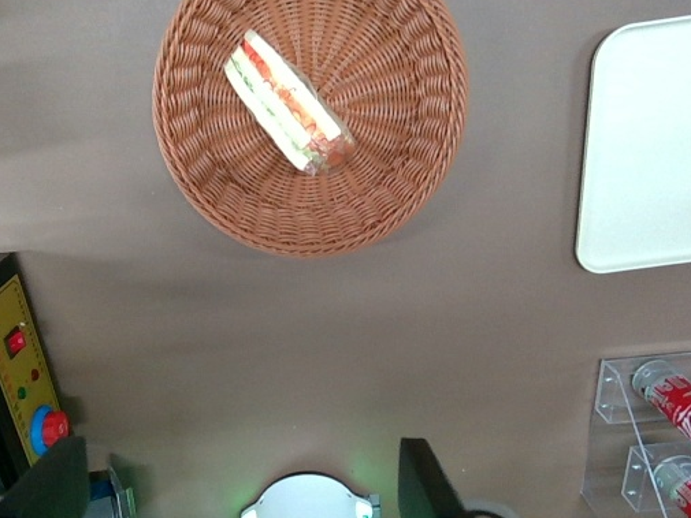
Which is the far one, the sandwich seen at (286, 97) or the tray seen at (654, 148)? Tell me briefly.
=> The more distant is the tray.
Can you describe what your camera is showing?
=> I see a wrapped sandwich in a round wicker basket, a white tray on the right, red-labelled cans in a clear holder at the lower right, and a yellow panel with buttons on the left, with parts of my gripper at the bottom edge.
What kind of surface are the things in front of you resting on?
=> A smooth, plain grey surface
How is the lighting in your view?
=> Fairly even, with soft shadows
